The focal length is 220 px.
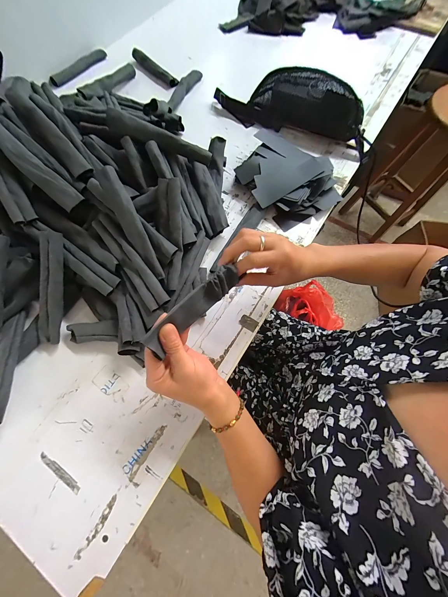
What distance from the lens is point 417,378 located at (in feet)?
0.721

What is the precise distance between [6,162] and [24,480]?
0.486 m

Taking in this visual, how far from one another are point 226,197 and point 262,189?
0.275ft

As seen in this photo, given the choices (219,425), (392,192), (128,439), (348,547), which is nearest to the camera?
(348,547)

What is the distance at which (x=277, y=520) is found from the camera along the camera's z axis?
0.252 metres

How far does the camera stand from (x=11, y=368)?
0.349m

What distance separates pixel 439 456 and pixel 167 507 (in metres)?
1.138

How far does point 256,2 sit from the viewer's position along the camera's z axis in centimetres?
76.6

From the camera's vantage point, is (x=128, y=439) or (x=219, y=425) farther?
(x=128, y=439)

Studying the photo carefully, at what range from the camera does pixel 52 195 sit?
371 mm

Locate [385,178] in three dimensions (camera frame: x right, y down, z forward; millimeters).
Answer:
(902, -669, 1255)

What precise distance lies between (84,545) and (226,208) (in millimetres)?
600

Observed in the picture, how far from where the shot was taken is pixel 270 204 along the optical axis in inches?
18.05

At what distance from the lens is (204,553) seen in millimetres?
891

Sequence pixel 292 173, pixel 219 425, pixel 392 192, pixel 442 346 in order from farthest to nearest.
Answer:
pixel 392 192, pixel 292 173, pixel 219 425, pixel 442 346

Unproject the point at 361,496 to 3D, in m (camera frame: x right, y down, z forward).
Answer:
(0.120, 0.172, 0.195)

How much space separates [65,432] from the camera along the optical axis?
13.79 inches

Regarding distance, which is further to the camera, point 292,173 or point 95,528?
point 292,173

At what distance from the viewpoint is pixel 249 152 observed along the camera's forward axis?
54.9cm

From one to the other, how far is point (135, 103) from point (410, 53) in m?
0.792

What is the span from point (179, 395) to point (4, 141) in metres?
0.461

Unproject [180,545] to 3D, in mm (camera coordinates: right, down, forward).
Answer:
(-173, 980, 888)

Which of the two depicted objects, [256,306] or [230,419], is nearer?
[230,419]
